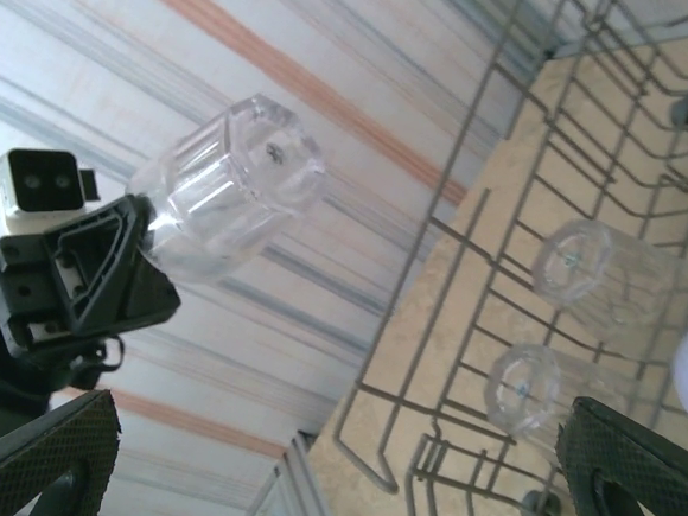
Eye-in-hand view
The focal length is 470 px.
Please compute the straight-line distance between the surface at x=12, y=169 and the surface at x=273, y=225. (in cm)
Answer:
17.6
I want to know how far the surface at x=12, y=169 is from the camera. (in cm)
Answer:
28.0
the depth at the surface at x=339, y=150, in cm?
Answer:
68.4
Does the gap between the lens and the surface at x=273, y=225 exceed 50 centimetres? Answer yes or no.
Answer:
No.
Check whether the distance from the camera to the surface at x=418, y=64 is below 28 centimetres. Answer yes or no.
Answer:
No.
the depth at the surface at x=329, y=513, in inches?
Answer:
24.7
